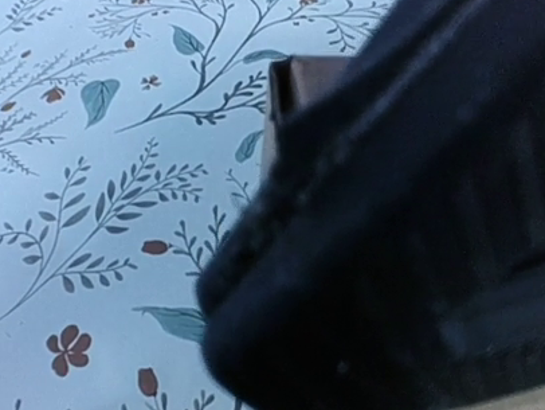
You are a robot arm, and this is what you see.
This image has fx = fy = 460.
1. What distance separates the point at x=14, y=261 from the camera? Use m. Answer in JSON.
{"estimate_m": 0.152}
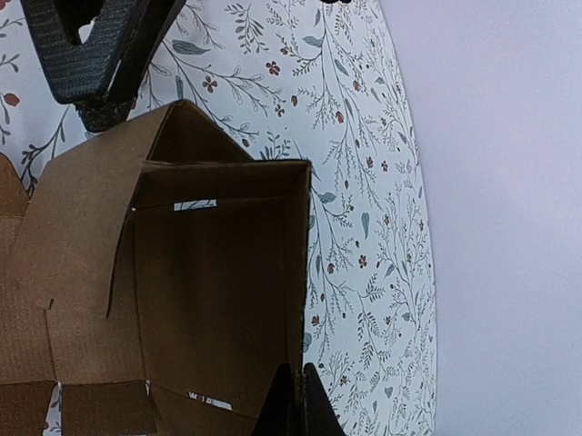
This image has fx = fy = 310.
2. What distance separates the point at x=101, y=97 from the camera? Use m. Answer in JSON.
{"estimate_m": 0.067}
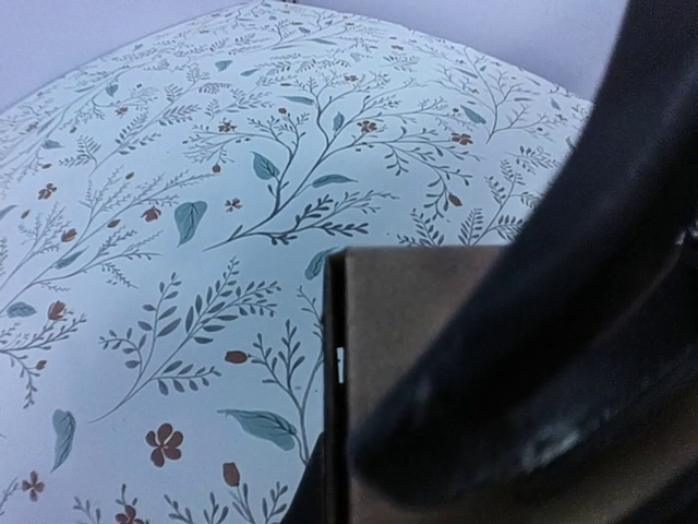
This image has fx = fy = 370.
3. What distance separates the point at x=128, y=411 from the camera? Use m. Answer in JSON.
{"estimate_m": 0.126}
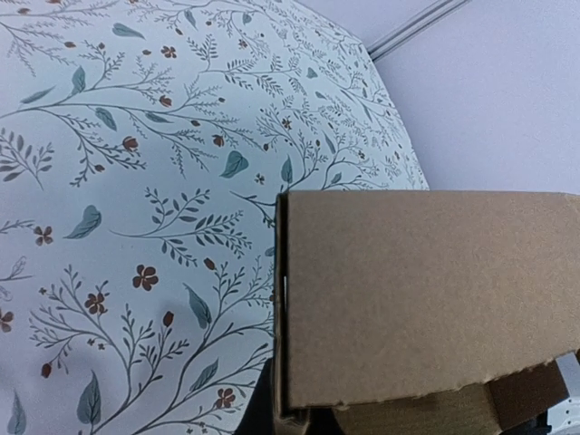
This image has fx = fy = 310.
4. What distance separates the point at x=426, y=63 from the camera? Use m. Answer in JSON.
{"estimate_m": 0.598}
